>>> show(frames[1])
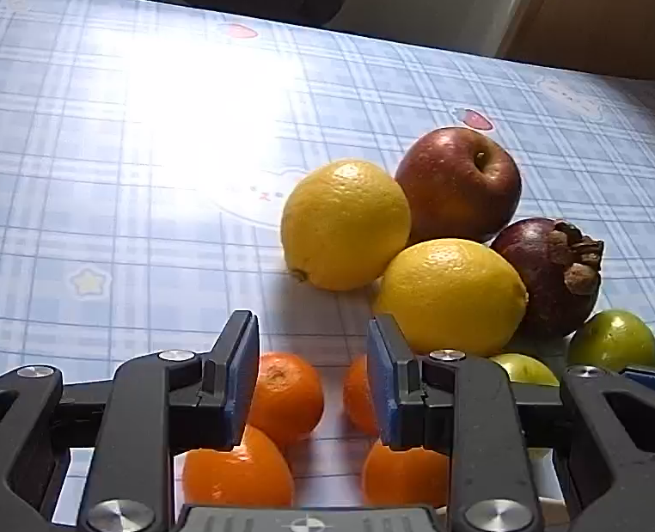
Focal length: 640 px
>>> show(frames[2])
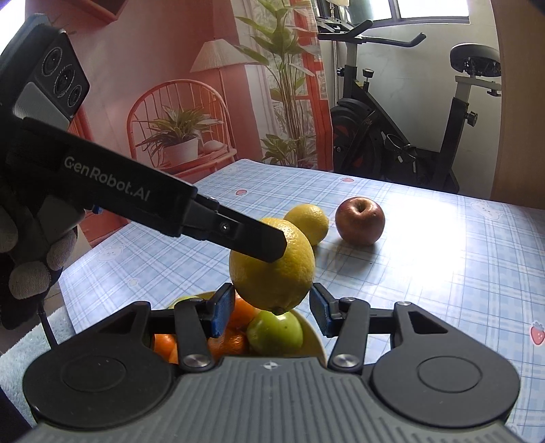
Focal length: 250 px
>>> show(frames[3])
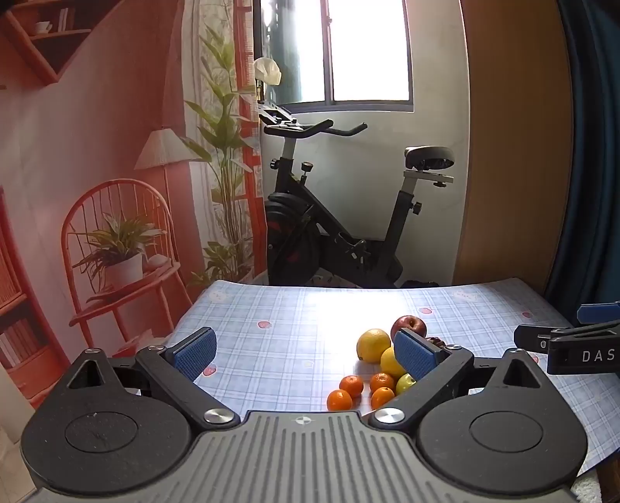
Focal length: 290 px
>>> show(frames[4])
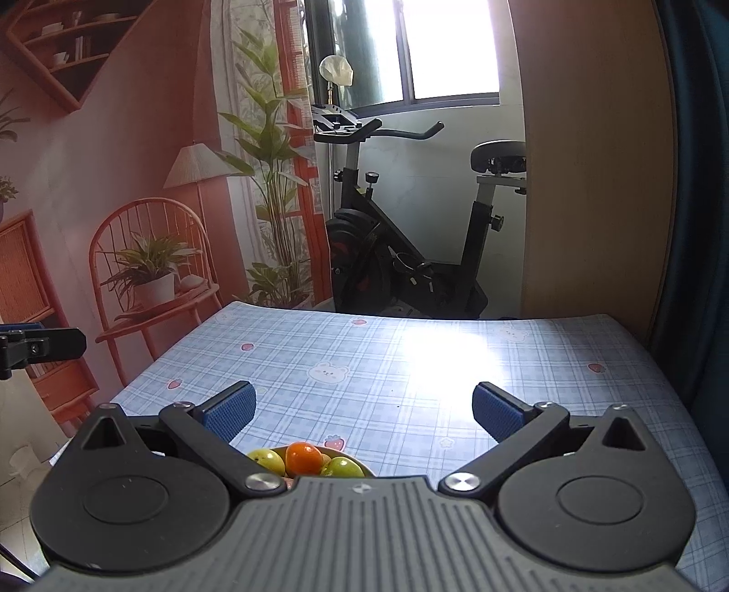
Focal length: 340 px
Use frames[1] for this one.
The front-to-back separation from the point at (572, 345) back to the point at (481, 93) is 18.5 cm.
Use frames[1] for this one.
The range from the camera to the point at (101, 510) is 6.6 cm.
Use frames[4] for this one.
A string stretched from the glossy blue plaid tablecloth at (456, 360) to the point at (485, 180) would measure 67.1 cm.
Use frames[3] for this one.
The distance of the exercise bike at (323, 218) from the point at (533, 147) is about 93.7 cm.
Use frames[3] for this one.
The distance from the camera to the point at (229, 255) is 119.6 cm.
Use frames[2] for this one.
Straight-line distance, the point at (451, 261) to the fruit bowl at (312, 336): 20.7 cm.
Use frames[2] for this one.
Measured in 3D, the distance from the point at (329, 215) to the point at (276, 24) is 95.2 cm.
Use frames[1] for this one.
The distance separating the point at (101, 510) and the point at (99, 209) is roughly 24.9 cm.
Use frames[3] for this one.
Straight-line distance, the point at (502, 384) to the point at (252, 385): 43.3 cm.
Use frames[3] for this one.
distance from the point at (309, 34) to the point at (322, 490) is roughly 191.9 cm
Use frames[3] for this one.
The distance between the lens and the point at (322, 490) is 4.0 cm.
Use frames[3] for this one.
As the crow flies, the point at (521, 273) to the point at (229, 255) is 108.9 cm.
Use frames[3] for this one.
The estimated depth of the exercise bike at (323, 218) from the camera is 131.9 cm.
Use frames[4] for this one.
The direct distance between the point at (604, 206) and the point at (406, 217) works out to 109.0 cm.
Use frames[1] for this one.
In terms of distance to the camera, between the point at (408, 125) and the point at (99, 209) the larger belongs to the point at (408, 125).
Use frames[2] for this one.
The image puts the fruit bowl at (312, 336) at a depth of 19.6 cm.
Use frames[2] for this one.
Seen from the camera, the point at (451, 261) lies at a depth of 25.8 cm.
